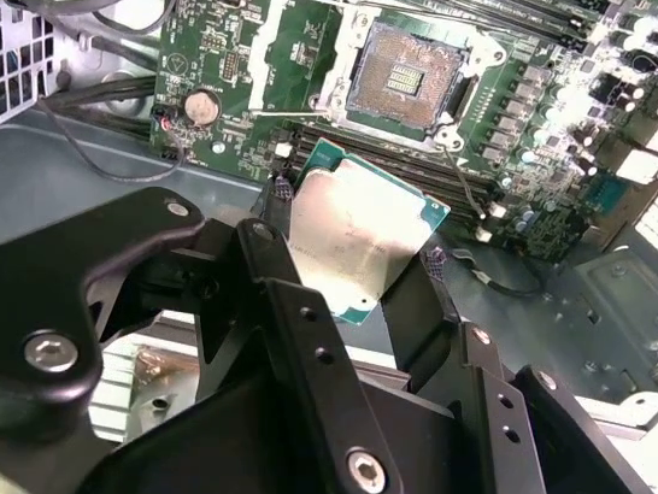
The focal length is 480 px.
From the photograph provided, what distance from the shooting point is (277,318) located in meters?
0.084

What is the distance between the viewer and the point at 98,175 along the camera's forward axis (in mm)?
275

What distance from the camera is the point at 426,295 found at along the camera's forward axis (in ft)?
0.470

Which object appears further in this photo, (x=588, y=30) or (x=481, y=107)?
(x=481, y=107)

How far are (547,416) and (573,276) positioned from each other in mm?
225

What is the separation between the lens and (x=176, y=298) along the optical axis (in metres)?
0.106

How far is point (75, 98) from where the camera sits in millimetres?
294

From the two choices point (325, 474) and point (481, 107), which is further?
point (481, 107)

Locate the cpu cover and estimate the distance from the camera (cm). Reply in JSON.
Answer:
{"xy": [271, 33], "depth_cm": 27.2}

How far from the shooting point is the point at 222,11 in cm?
26.7

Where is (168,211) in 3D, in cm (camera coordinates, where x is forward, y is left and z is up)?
(10.4, 3.5, 0.8)

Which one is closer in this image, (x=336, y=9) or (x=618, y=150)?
(x=336, y=9)

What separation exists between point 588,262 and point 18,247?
313 mm

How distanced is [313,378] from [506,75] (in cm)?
26.9

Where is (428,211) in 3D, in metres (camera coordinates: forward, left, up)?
(0.154, -0.032, 0.011)

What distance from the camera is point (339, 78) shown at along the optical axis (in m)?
0.281

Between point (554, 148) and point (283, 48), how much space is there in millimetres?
183

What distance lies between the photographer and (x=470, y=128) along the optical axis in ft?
1.002
